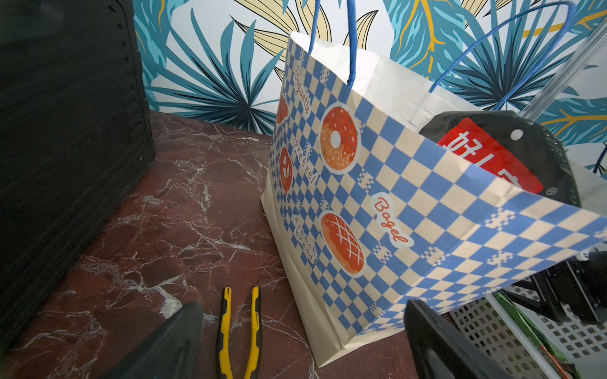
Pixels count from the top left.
For the red logo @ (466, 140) to reach the bag @ (395, 224), which depth direction relative to the camera is needed: farther or closer? Answer: Closer.
Is my hand over to the right of the red logo? Answer: No.
In this photo, is the gripper on the left or the right side of the bag @ (395, 224)? Answer: Left.
If the robot picked up the red logo and carried it over to the bag @ (395, 224), would it move up or down in the image? Answer: Down.
